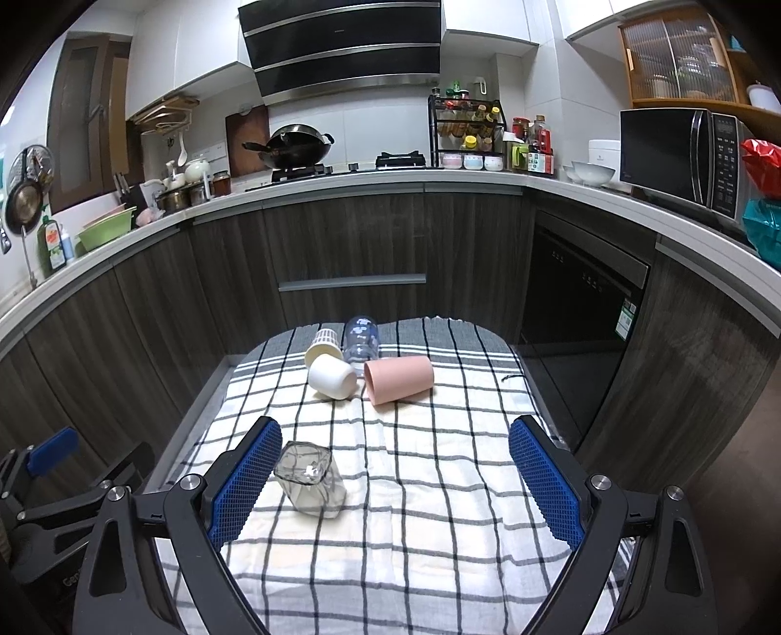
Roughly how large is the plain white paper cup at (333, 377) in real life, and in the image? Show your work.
Actual size ≈ 8.3 cm
Opposite edges: (311, 366), (354, 388)
Size in pixels = √((354 - 311)² + (388 - 366)²) = 48 px
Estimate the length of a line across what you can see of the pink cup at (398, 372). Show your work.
Actual size ≈ 6.5 cm
Opposite edges: (394, 357), (404, 396)
Size in pixels = √((404 - 394)² + (396 - 357)²) = 40 px
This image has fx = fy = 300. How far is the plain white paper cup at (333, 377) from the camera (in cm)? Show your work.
Distance from the camera = focal length × actual size / size in pixels = 300 × 8.3 / 48 = 51.9 cm
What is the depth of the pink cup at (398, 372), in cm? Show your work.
Distance from the camera = focal length × actual size / size in pixels = 300 × 6.5 / 40 = 48.8 cm
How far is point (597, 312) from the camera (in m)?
0.630
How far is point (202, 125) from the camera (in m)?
1.163
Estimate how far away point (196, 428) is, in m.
1.039
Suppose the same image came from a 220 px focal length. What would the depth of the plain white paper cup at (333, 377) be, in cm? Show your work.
Distance from the camera = focal length × actual size / size in pixels = 220 × 8.3 / 48 = 38.0 cm
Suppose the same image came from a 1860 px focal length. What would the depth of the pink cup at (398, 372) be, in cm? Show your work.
Distance from the camera = focal length × actual size / size in pixels = 1860 × 6.5 / 40 = 302.2 cm
